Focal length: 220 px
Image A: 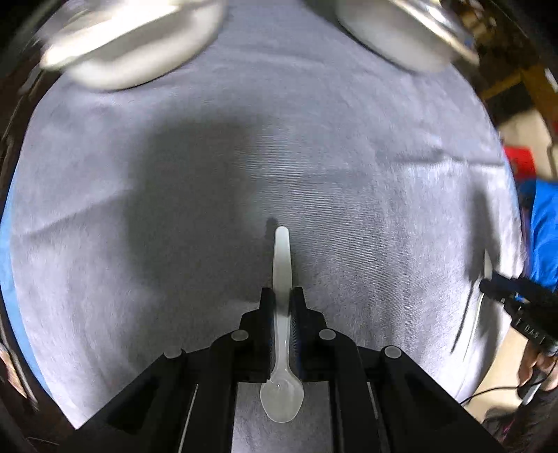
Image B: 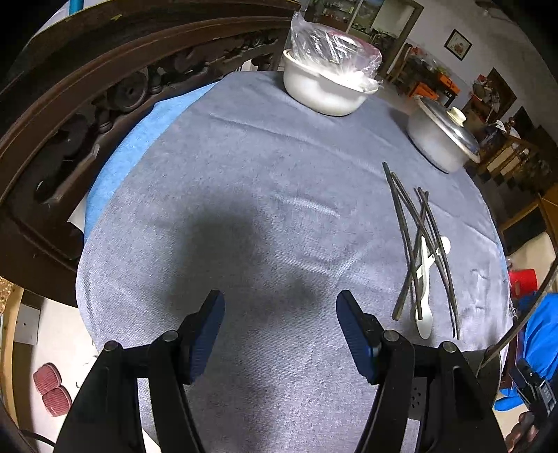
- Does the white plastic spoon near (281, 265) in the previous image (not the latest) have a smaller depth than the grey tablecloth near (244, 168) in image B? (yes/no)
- Yes.
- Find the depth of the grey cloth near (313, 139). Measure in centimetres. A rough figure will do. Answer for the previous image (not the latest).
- 18cm.
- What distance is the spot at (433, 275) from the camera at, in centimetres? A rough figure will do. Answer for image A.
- 20cm.
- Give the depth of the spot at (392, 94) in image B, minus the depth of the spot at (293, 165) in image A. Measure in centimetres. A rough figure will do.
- 236cm.
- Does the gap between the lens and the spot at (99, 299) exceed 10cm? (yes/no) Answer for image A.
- Yes.
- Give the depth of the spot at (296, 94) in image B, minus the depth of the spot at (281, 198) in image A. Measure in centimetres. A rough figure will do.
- 14cm.
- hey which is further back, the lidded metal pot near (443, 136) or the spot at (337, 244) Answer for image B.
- The lidded metal pot near (443, 136).
